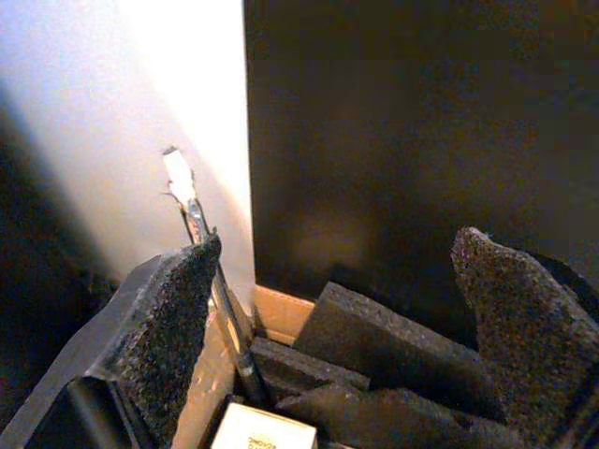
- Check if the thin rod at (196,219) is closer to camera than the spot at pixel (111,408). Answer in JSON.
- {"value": false}
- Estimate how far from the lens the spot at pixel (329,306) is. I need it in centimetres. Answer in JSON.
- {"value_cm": 39.4}
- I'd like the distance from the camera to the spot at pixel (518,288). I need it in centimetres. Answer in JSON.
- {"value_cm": 8.0}
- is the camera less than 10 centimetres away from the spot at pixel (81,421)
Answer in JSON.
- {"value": true}
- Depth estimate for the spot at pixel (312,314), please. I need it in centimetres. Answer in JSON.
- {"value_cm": 41.6}
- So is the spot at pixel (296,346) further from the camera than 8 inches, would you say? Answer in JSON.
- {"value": true}
